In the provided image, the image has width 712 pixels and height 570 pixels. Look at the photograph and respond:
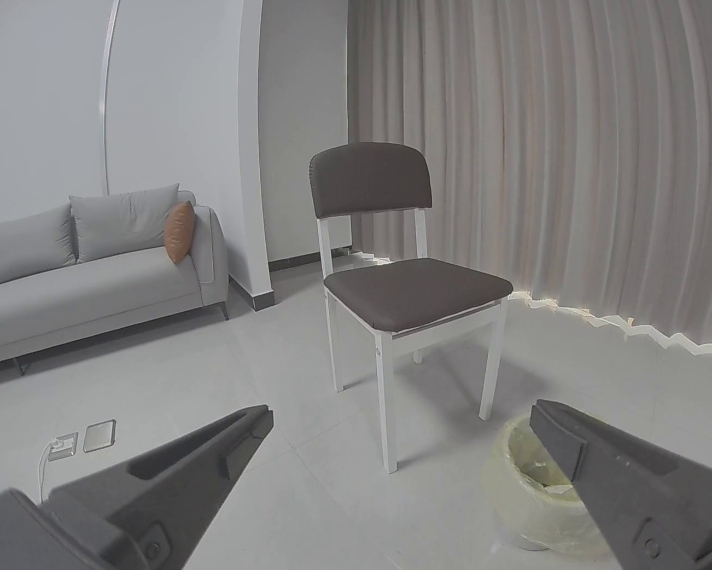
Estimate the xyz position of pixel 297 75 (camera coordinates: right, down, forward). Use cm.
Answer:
(-55.9, -179.4, 208.2)

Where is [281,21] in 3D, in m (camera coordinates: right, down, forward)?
(-0.720, -2.225, 1.834)

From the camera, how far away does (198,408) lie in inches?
35.29

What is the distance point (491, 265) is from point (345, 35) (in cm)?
258.0

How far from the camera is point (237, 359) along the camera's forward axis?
119.3 cm

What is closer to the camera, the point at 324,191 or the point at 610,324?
the point at 324,191

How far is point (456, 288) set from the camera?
0.610 metres

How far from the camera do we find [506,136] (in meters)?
1.406

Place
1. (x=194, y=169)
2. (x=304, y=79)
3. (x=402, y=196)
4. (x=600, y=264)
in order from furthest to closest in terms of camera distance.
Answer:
1. (x=304, y=79)
2. (x=194, y=169)
3. (x=600, y=264)
4. (x=402, y=196)

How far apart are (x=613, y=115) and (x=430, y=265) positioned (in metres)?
1.249

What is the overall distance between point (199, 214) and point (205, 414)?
990 millimetres

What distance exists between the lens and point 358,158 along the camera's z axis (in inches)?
30.05

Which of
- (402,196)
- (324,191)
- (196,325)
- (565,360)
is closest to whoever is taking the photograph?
(324,191)

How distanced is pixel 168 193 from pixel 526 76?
2.302 m

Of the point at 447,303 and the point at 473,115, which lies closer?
the point at 447,303

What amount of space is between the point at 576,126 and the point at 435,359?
1365mm

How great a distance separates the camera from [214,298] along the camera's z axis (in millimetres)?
1463

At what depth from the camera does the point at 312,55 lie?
6.879 feet

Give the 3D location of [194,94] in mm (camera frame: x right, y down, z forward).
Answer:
(-1207, -1337, 1669)

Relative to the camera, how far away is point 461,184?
1.730 meters

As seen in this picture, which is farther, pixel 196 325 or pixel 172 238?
pixel 196 325

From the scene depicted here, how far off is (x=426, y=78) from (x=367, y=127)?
74.7 cm

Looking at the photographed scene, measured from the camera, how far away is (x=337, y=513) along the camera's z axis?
55.0 centimetres
